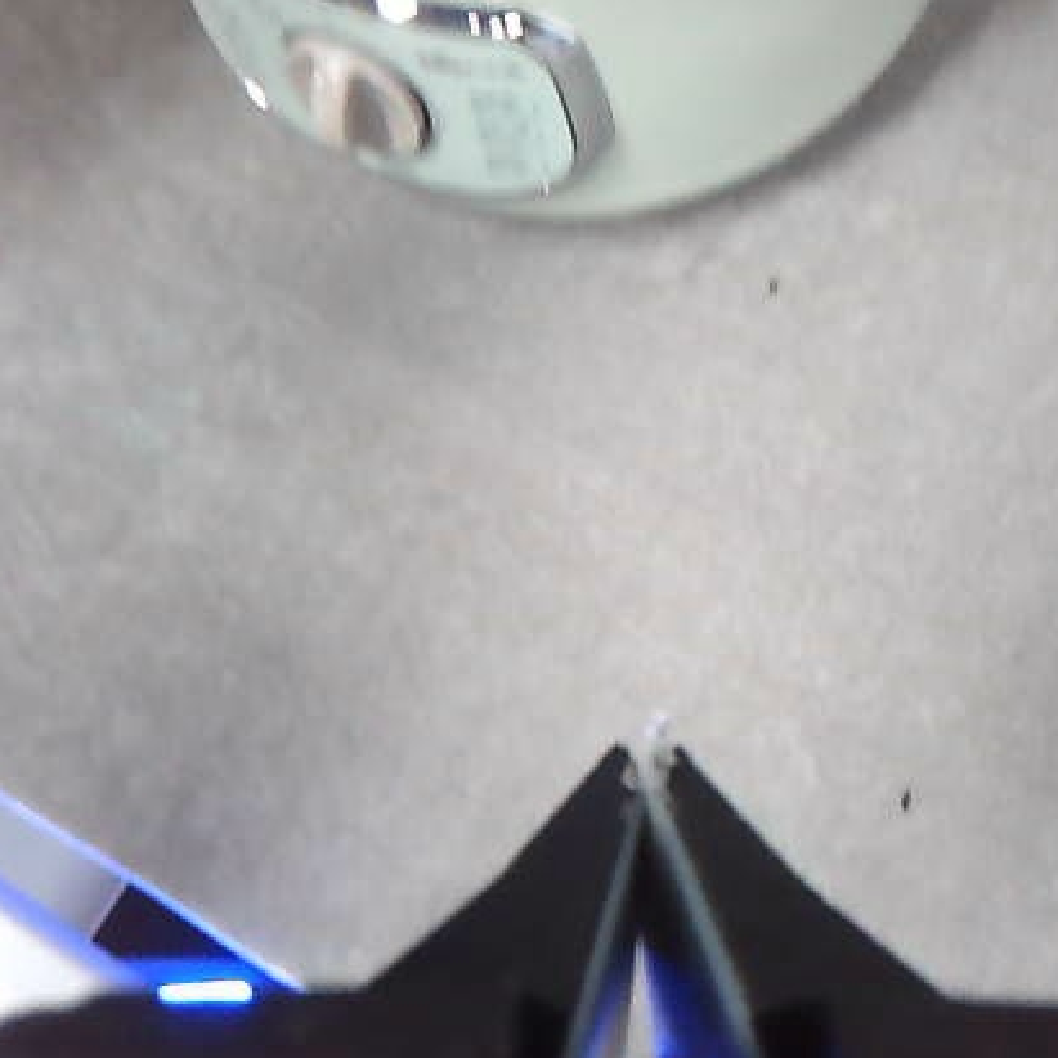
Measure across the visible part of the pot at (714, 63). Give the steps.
Actual size ≈ 19.0 cm
Opposite edges: (238, 77), (879, 77)
Size in the image = 879 - 238 = 641 px
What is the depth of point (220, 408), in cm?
38.0
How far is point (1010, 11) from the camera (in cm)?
39.3
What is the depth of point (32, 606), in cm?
36.8
